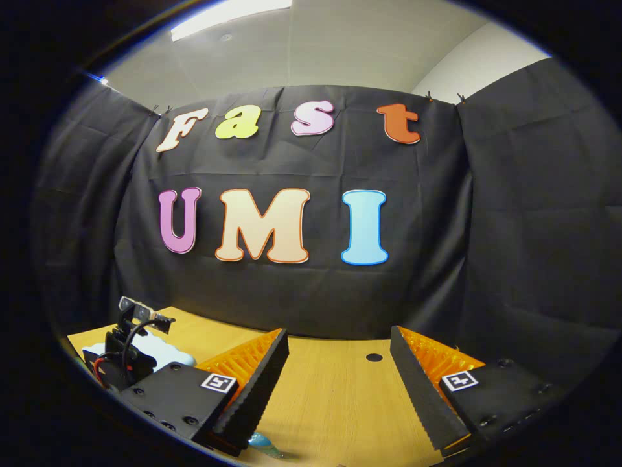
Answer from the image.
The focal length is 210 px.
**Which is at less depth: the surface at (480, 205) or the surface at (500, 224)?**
surface at (500, 224)

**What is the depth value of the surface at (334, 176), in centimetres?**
77.3

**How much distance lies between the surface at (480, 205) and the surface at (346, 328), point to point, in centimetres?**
80.8

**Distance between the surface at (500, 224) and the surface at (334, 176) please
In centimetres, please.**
69.4

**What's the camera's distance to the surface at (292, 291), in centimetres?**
72.9

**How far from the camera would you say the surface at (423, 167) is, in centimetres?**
74.6

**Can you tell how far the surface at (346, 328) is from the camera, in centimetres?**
71.4

